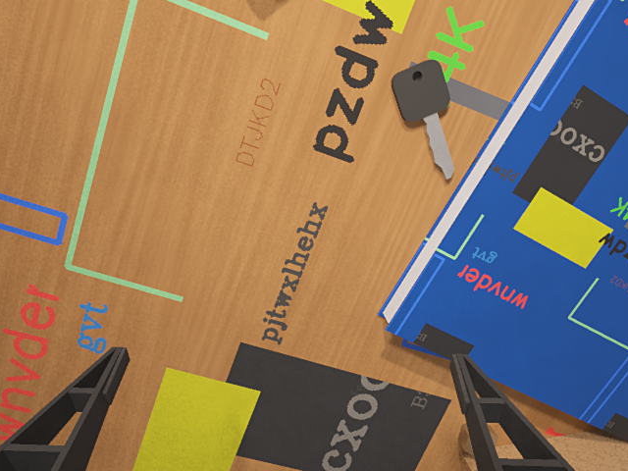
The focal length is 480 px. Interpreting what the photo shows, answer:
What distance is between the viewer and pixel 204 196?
20.2 cm

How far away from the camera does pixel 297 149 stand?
20.0cm

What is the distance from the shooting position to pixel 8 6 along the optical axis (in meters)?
0.172

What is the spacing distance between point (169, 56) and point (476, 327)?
17.2cm

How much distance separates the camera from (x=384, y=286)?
224mm

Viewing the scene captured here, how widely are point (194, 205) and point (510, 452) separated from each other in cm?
20.4

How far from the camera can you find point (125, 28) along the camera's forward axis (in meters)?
0.179

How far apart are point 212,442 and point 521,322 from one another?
0.520ft

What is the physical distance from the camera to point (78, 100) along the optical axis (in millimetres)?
185

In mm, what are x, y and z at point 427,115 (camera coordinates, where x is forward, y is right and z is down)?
(199, 46, -49)

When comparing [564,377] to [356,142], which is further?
[564,377]

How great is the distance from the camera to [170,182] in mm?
198

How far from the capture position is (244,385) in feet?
0.760

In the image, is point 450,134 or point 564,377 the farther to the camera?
point 564,377

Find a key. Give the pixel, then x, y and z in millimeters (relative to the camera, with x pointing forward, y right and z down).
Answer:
(426,106), at (197, 46, -52)

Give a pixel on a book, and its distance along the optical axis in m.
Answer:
[586, 222], 0.208 m

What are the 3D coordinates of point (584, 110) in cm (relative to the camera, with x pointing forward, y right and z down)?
(19.3, 10.6, -4.9)

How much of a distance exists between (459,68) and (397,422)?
0.564ft
